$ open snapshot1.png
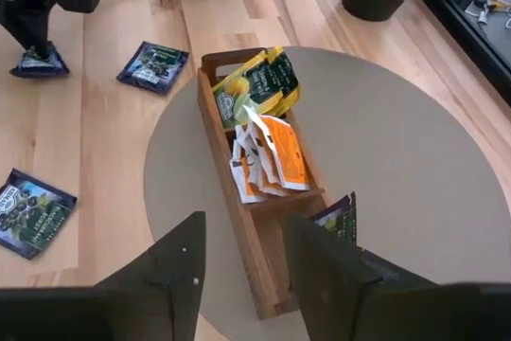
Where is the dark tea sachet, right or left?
right
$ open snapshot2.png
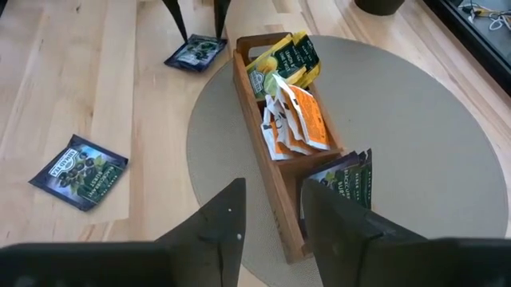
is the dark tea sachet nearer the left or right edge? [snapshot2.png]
left
